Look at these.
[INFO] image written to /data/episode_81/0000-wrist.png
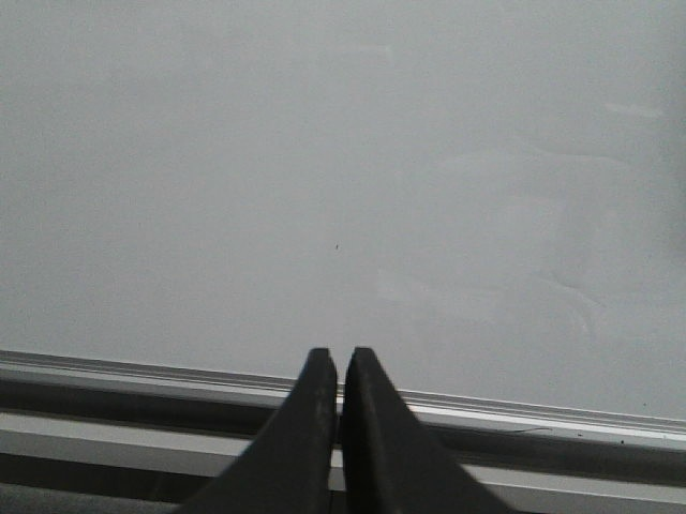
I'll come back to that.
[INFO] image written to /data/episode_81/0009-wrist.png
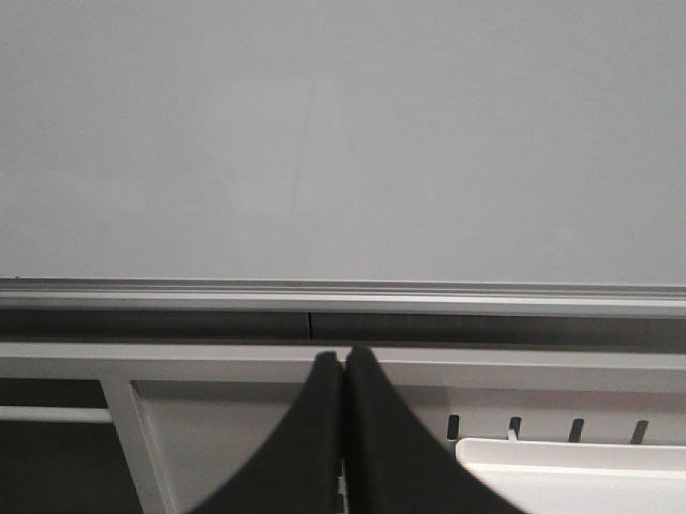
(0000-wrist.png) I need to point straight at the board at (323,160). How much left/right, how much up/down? left: 0.3 inches, up: 0.5 inches
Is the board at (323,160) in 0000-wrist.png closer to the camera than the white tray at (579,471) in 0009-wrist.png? yep
